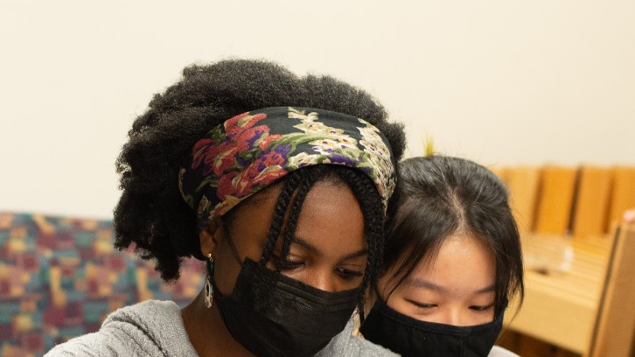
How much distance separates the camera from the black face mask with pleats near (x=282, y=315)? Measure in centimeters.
200.3 centimeters
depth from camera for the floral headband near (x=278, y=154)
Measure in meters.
1.996 meters
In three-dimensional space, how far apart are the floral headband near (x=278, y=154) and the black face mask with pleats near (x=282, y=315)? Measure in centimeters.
16.0 centimeters
